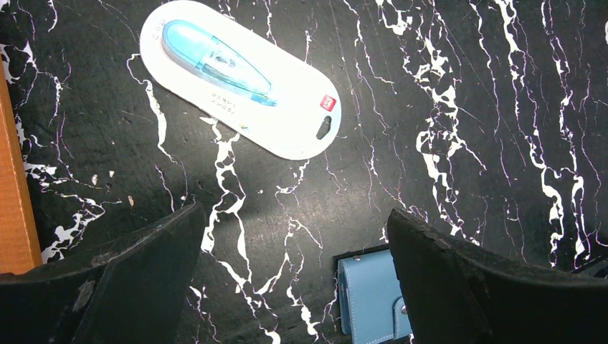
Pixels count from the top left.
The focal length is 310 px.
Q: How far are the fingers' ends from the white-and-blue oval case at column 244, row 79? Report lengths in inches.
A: roughly 5.6 in
